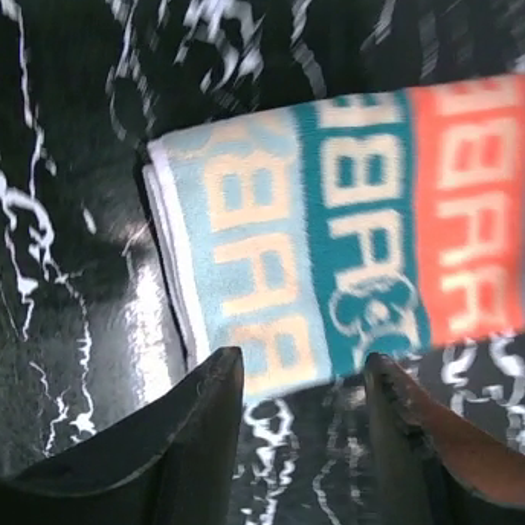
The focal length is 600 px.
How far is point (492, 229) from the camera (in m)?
0.320
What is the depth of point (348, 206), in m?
0.300
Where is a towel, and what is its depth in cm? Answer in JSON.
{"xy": [336, 229], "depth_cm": 30.2}
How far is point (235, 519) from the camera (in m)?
0.325
